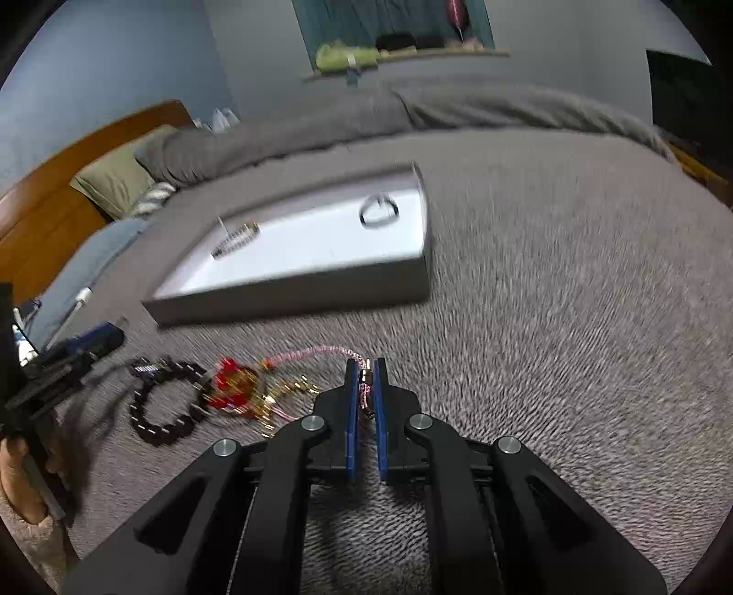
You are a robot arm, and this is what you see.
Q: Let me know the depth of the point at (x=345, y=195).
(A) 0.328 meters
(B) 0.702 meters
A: A
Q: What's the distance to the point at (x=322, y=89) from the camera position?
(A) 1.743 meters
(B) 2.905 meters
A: A
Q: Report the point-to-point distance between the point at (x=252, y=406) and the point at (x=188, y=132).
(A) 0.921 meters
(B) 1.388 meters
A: B
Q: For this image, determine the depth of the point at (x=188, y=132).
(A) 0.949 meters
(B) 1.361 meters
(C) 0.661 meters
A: A
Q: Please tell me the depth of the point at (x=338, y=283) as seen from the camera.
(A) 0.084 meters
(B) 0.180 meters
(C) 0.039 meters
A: B
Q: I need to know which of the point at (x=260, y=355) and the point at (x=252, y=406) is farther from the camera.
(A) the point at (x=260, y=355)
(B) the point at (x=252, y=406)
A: A
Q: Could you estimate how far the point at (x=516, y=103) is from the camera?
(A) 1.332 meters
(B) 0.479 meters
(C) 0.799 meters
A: B
